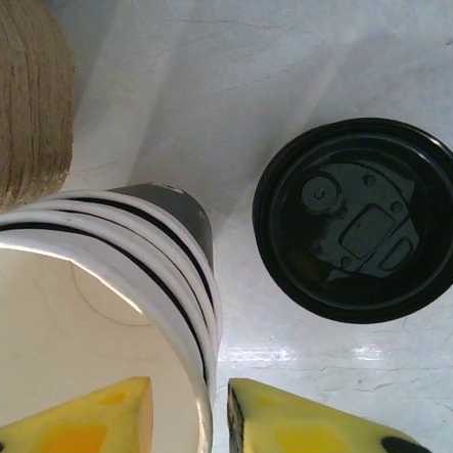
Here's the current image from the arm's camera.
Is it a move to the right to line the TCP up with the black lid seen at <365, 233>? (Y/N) Y.
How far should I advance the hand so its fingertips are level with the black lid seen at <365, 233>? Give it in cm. 10.7 cm.
